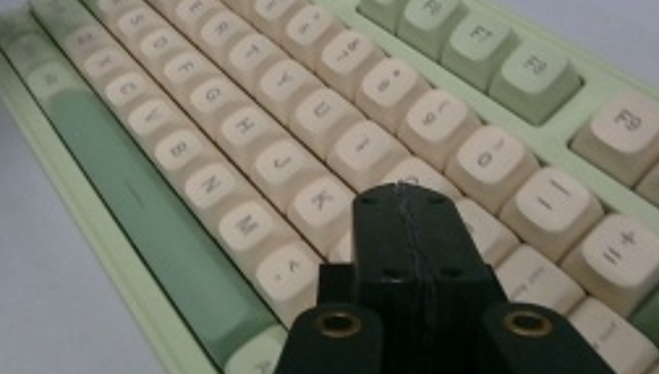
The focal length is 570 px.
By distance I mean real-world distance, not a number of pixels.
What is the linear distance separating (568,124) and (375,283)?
97 mm

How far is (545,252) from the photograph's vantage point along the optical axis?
0.129m

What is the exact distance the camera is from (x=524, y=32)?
163 mm

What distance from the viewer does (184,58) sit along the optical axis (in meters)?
0.195

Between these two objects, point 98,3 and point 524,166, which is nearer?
point 524,166

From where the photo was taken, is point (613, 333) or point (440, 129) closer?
point (613, 333)

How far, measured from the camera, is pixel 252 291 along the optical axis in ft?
0.482

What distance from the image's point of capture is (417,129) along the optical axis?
152 mm

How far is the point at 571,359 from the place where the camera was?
0.198 ft

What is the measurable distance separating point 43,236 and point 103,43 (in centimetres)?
7.3

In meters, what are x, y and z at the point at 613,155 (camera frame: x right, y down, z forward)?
(0.068, -0.007, 0.133)

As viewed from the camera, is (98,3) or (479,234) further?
(98,3)

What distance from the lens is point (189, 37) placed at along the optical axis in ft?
0.683

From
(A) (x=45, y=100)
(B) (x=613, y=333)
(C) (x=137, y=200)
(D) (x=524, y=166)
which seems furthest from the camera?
(A) (x=45, y=100)

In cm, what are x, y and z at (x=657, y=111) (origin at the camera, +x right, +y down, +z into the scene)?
(7.7, -1.8, 13.1)

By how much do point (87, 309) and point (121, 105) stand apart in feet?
0.221

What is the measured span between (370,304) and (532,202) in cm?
7.2

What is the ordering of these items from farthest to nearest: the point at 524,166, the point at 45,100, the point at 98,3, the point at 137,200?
the point at 98,3 → the point at 45,100 → the point at 137,200 → the point at 524,166

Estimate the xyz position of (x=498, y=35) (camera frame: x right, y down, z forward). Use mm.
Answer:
(47, -42, 156)

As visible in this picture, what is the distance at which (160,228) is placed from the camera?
0.525 ft

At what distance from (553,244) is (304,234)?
62mm

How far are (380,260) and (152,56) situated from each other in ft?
0.487

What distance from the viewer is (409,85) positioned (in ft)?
0.521
